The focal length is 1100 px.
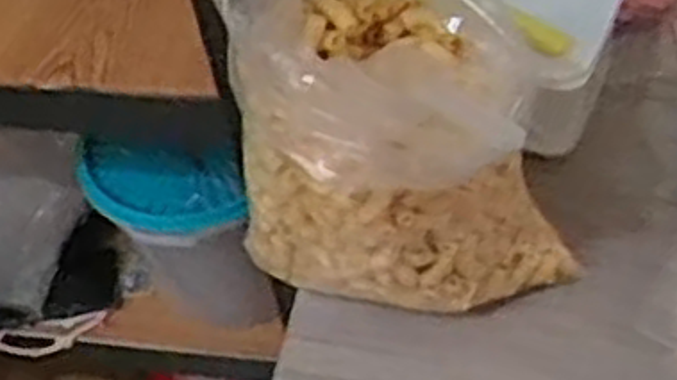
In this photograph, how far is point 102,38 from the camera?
85.5cm

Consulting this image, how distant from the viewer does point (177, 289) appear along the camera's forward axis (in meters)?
1.148

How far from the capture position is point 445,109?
2.122ft

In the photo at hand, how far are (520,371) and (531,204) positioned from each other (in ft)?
0.402

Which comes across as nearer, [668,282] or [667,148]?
[668,282]

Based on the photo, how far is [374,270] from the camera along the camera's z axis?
2.325 ft

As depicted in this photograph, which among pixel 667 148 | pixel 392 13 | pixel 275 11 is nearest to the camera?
pixel 275 11

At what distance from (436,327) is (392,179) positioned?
0.577 feet

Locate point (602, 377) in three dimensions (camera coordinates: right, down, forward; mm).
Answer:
(174, 123, 725)

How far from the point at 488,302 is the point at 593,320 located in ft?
0.235

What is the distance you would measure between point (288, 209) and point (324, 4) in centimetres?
13.7

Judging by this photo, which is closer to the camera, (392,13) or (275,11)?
(275,11)

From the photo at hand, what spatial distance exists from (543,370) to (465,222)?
0.119m

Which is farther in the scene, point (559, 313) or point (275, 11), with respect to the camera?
point (559, 313)

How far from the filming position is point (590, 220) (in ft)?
2.598

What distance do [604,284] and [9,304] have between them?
61.3 centimetres

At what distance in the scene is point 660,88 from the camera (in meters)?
0.881

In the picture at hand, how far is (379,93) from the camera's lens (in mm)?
640

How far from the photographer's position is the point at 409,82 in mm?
658

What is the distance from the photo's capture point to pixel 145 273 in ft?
3.760

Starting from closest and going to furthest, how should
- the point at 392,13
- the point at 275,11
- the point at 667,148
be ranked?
the point at 275,11, the point at 392,13, the point at 667,148

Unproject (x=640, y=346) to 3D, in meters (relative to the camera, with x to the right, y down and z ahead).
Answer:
(0.201, 0.105, 0.733)

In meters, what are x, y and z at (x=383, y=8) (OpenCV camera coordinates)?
(0.030, -0.122, 0.734)
